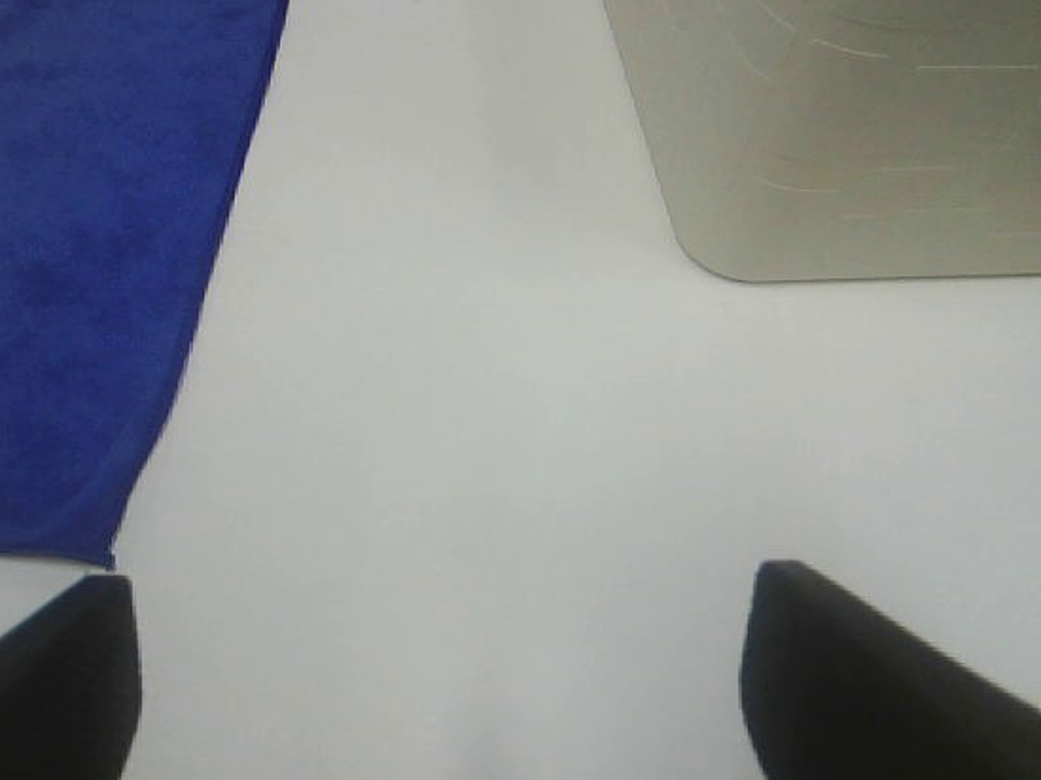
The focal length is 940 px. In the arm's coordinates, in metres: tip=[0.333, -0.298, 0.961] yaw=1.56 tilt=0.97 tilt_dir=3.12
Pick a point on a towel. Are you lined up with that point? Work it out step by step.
Towel: pixel (21, 254)
Going straight down, the gripper lands: below the picture
Offset right in the picture: about -0.165 m
Offset up in the picture: about 0.235 m
Picture right, in the arm's axes = (cos(yaw), sin(yaw)) = (cos(1.56), sin(1.56)) = (0.011, 1.000)
Picture up, in the arm's axes = (-sin(yaw), cos(yaw)) = (-1.000, 0.011)
Move = offset right * picture right + offset up * picture up = -0.165 * (0.011, 1.000) + 0.235 * (-1.000, 0.011) = (-0.237, -0.162) m
Goal = tip + move = (0.333, -0.298) + (-0.237, -0.162) = (0.096, -0.460) m
Length of the move = sqrt((-0.237)^2 + (-0.162)^2) = 0.287 m
Lined up (within 0.02 m)? 0.287 >= 0.02, so no
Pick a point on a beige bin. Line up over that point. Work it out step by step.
Beige bin: pixel (831, 124)
Going straight down, the gripper lands: below the picture
Offset right in the picture: about 0.131 m
Offset up in the picture: about 0.201 m
Picture right, in the arm's axes = (cos(yaw), sin(yaw)) = (cos(1.56), sin(1.56)) = (0.011, 1.000)
Picture up, in the arm's axes = (-sin(yaw), cos(yaw)) = (-1.000, 0.011)
Move = offset right * picture right + offset up * picture up = 0.131 * (0.011, 1.000) + 0.201 * (-1.000, 0.011) = (-0.200, 0.133) m
Goal = tip + move = (0.333, -0.298) + (-0.200, 0.133) = (0.133, -0.165) m
Length of the move = sqrt((-0.200)^2 + 0.133^2) = 0.240 m
Lined up before the move (within 0.02 m)? 0.240 >= 0.02, so no
